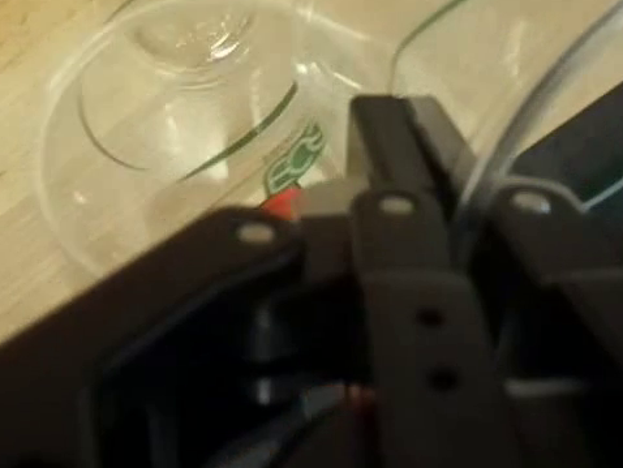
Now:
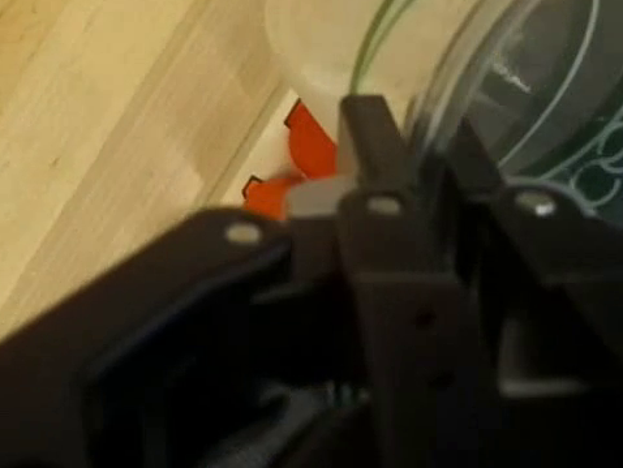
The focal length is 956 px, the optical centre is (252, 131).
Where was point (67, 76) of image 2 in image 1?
[38, 95]
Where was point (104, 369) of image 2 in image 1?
on the gripper
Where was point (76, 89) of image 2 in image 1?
[44, 111]
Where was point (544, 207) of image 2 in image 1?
on the gripper
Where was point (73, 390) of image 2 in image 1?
on the gripper
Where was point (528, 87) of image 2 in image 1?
hidden
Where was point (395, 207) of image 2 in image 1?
on the gripper
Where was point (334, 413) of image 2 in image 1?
on the gripper
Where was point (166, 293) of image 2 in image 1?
on the gripper
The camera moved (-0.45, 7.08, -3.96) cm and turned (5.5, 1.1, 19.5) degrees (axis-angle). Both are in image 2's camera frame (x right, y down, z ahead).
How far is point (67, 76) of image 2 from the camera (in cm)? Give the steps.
Same point in image 1: (38, 95)
Lens distortion: small
Corrected for the turn = (38, 95) rotated by (-5.5, -1.1, -19.5) degrees = (34, 263)
Parallax in y = 263 − 76 = 187 px
Pixels from centre = 263 − 131 = 132 px
Depth = (focal length × move down − pixels from centre × move ahead) / parallax = (956 × 7.08 − 132 × (-3.96)) / 187 = (6768.48 − (-522.72)) / 187 = 7291.2 / 187 = 39.0 cm
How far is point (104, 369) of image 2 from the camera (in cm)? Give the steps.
Same point in image 1: it moves with the camera, so can't triangulate
Depth by eye ≈ 9.5 cm
